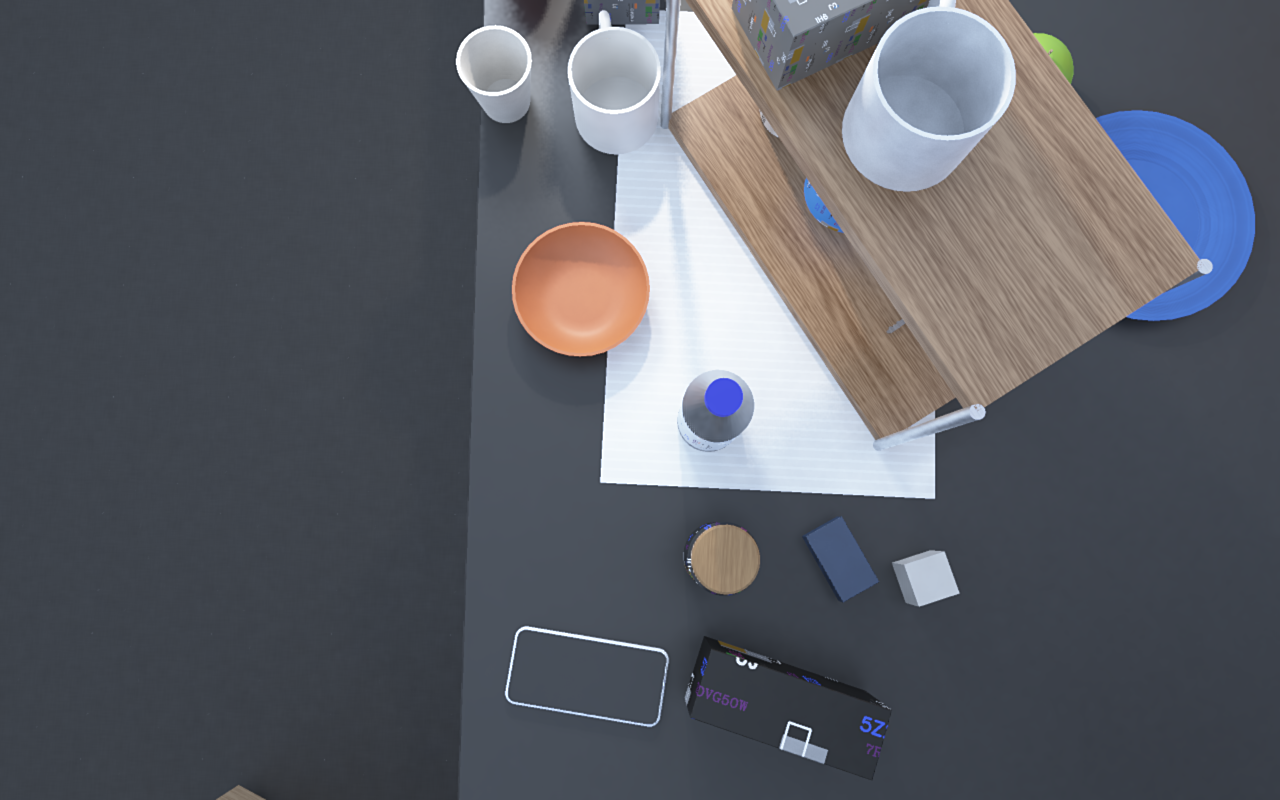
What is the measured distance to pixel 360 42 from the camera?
162.9 cm

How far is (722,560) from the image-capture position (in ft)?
2.450

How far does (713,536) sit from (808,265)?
0.968ft

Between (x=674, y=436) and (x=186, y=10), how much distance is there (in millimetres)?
1405

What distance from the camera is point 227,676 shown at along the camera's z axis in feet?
4.810

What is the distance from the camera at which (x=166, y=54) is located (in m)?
1.625

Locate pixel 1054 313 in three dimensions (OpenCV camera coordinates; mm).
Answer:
(293, -61, 617)

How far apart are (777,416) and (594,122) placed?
33.6cm

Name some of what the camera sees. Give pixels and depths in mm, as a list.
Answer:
- bowl [580,289]: 876 mm
- cup [497,71]: 896 mm

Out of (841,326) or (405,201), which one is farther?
(405,201)

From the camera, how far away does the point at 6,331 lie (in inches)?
61.02

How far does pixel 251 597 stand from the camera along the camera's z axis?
1.485m

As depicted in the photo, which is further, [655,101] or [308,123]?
[308,123]

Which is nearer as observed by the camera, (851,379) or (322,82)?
(851,379)

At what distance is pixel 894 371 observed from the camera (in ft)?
2.792

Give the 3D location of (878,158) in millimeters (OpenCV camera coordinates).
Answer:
(163, -166, 599)

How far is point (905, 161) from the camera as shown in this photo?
0.584 meters

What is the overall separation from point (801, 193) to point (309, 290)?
3.338ft
